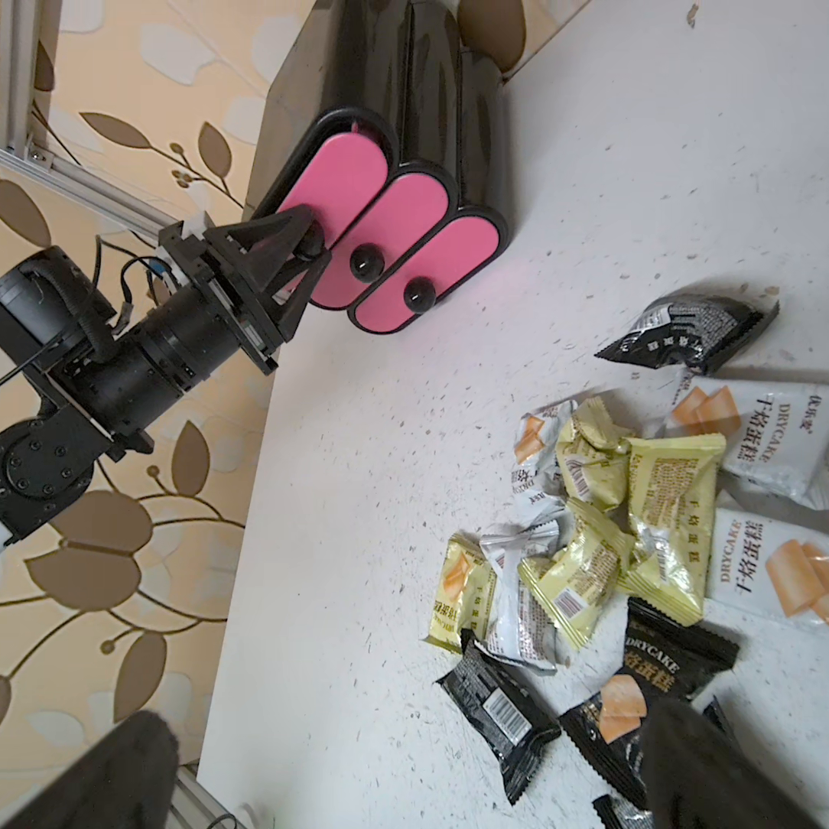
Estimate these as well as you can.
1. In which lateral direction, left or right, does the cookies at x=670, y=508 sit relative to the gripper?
Right.
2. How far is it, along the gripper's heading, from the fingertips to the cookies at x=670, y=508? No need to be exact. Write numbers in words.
Sixteen centimetres.
